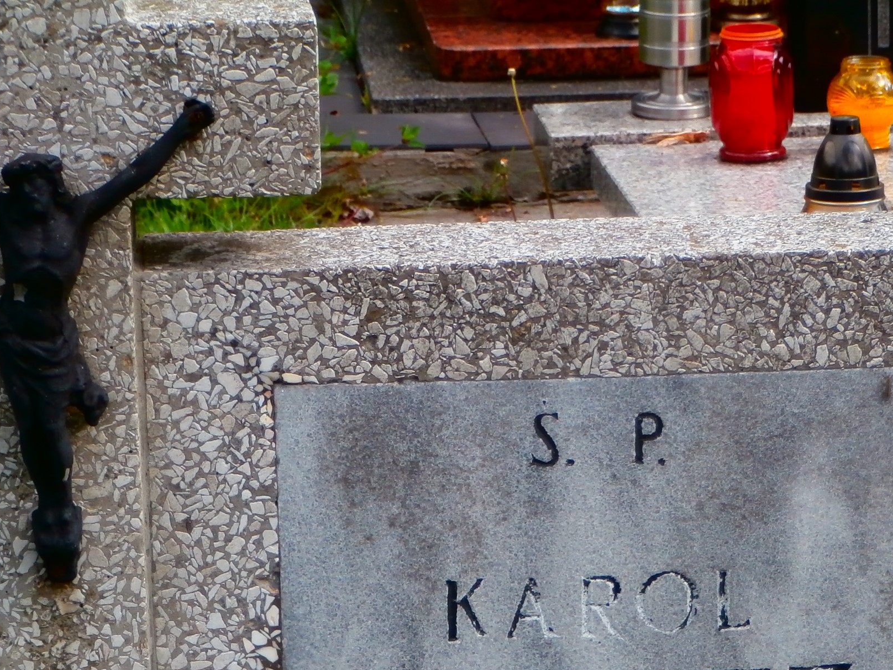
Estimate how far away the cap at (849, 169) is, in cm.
413.0
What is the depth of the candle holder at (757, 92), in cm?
498.0
